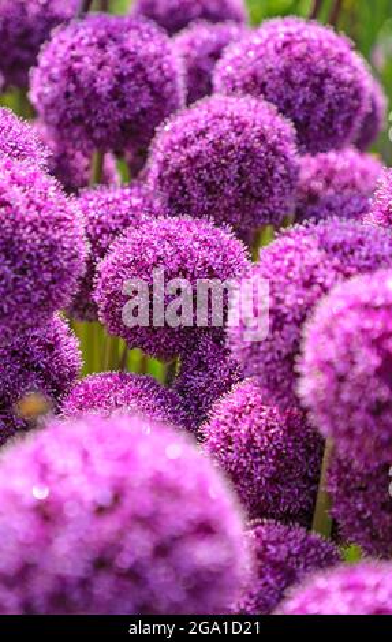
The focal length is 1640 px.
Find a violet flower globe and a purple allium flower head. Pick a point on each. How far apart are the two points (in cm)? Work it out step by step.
Violet flower globe: pixel (302, 79), depth ≈ 123.6 cm
Purple allium flower head: pixel (107, 82), depth ≈ 121.1 cm
Difference across the image ≈ 14.6 cm
Depth difference = 123.6 − 121.1 = 2.5 cm
Total distance = √(difference across the image² + depth difference²) = √(14.6² + 2.5²) = 14.8 cm
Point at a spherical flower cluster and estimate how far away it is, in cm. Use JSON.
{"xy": [161, 282], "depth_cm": 103.3}
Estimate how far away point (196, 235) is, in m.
1.06
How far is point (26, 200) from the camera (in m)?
0.90
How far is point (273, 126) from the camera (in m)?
1.16
